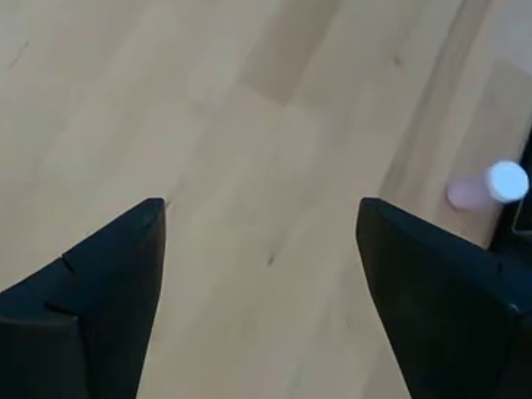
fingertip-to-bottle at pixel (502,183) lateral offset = right by 0.179m
